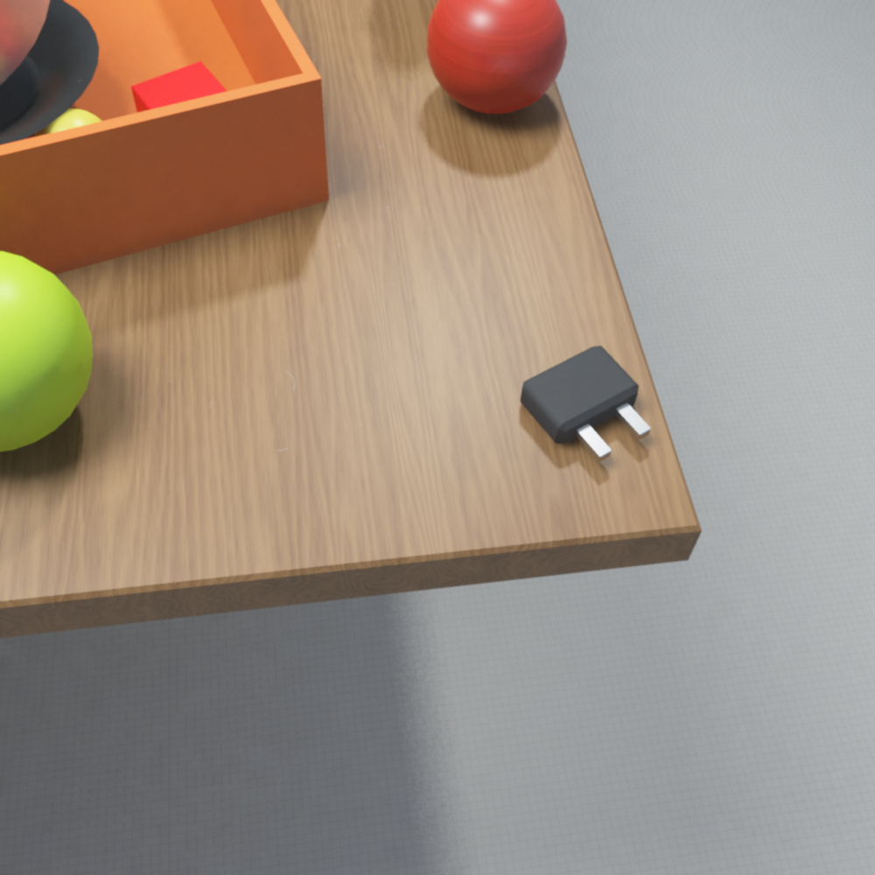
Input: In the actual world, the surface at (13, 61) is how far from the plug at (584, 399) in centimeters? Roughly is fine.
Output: 32
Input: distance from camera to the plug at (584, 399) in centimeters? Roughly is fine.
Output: 47
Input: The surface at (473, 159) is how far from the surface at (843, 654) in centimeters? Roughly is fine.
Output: 104
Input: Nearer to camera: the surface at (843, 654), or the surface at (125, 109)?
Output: surface at (125, 109)
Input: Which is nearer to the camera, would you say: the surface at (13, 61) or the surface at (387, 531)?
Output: surface at (387, 531)
